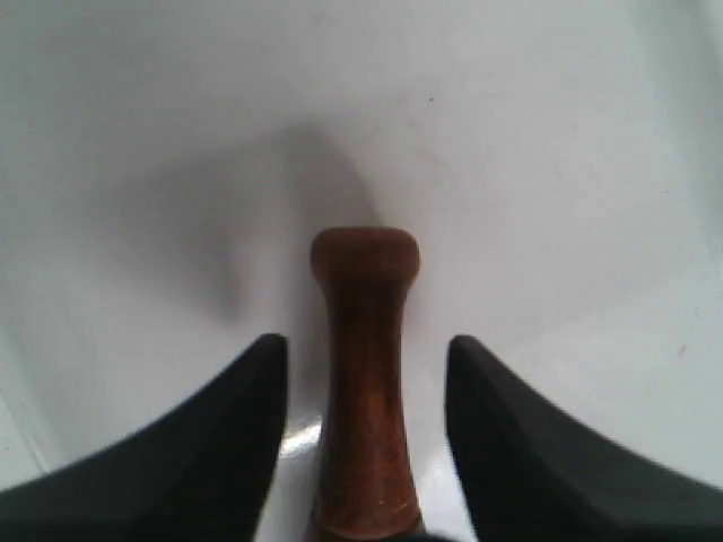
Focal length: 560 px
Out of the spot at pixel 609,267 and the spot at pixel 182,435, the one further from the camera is the spot at pixel 609,267.
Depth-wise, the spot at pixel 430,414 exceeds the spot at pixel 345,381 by 23 millimetres.
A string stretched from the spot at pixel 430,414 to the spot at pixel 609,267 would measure 58 millimetres.
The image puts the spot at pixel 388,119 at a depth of 132 millimetres.
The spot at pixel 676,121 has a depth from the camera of 137 millimetres.
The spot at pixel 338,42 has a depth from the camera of 129 millimetres.
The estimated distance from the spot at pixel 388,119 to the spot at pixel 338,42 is 21 millimetres.
